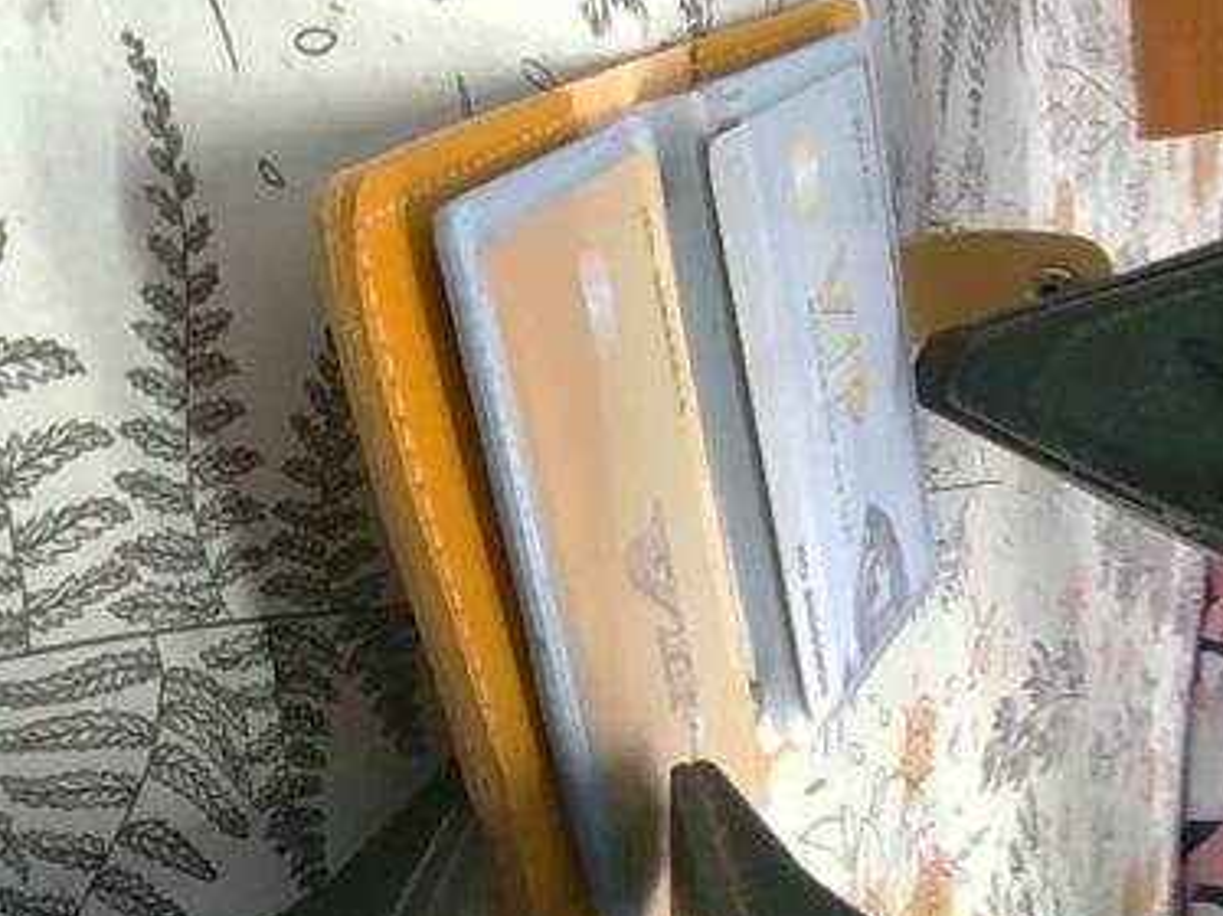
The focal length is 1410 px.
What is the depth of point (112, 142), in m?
0.111
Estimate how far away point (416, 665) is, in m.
0.145
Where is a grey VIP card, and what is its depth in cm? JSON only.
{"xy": [802, 194], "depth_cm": 19.4}
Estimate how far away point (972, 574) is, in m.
0.309
